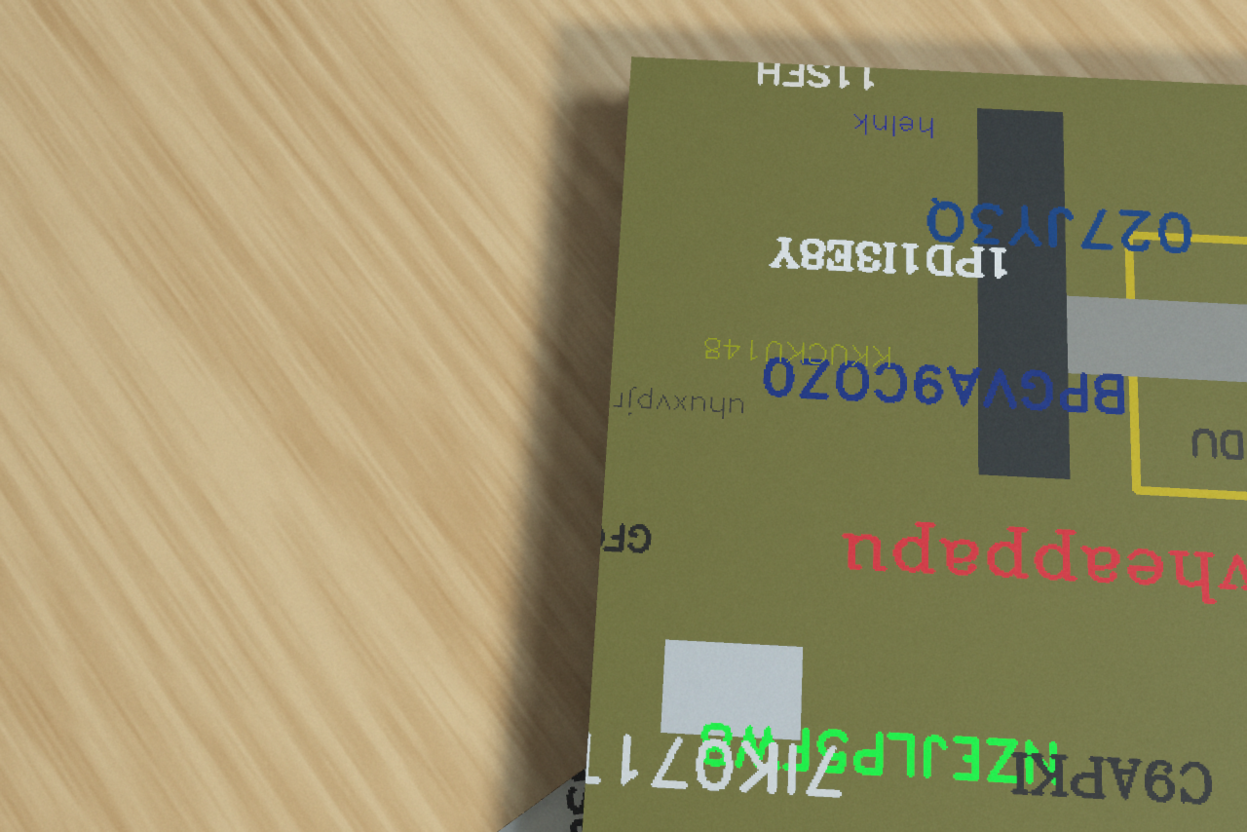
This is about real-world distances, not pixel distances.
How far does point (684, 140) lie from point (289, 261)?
0.074 meters

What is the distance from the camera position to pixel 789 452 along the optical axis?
34.6 cm

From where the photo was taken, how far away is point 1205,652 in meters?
0.334

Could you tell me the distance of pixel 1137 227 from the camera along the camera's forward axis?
0.360 meters

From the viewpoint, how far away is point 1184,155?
0.365 metres

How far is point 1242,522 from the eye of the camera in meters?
0.341

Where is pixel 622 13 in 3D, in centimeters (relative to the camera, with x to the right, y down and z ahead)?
(0.0, -7.6, 39.0)

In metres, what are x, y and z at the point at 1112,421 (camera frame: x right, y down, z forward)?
(0.082, 0.001, 0.347)

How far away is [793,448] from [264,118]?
118 mm

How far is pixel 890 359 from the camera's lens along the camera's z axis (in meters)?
0.352

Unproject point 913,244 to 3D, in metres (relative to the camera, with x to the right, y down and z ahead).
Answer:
(0.050, -0.030, 0.359)

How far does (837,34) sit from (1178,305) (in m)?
0.083

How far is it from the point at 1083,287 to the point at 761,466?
0.212 feet

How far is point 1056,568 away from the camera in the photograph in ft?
1.111

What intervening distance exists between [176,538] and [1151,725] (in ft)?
0.540

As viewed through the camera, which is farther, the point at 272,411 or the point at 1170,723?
the point at 272,411

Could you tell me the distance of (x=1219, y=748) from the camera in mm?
328

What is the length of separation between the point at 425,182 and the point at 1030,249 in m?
0.109

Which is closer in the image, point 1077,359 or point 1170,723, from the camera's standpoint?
point 1170,723

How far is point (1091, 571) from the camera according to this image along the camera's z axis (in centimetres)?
33.8
